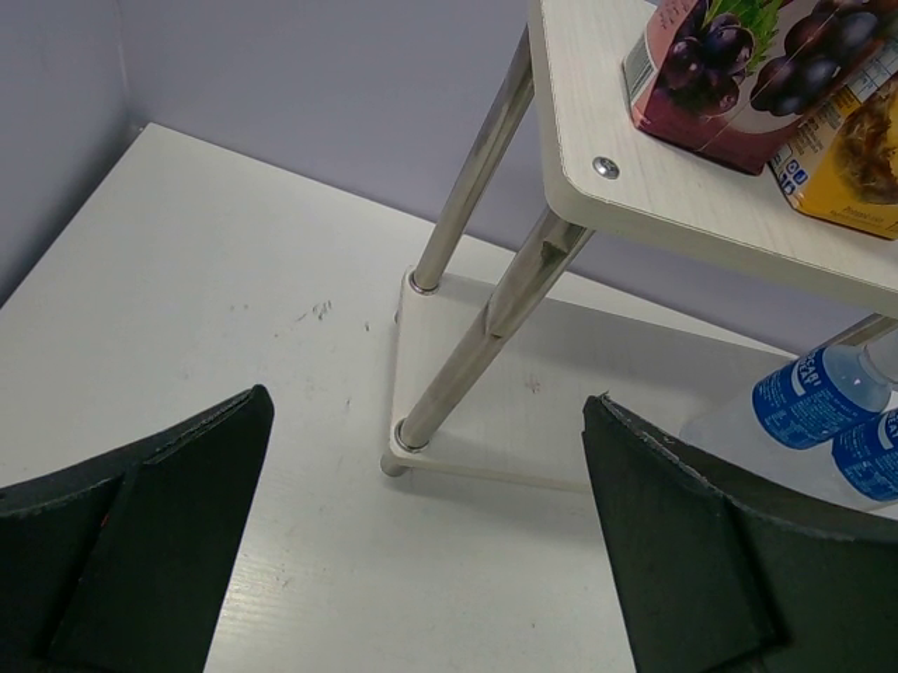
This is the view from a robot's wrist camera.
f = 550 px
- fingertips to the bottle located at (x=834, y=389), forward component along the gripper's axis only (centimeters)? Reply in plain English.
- Along where the gripper points, the separation between its tips and the bottle located at (x=834, y=389) is 14.7 centimeters.
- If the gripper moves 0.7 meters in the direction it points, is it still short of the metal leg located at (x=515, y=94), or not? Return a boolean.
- False
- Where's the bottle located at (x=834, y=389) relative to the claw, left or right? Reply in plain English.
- The lateral correction needed for the bottle located at (x=834, y=389) is to the right.
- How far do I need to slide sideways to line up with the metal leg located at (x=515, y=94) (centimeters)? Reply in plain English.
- Measured sideways from the fingers, the position of the metal leg located at (x=515, y=94) is 4.8 centimeters to the right.
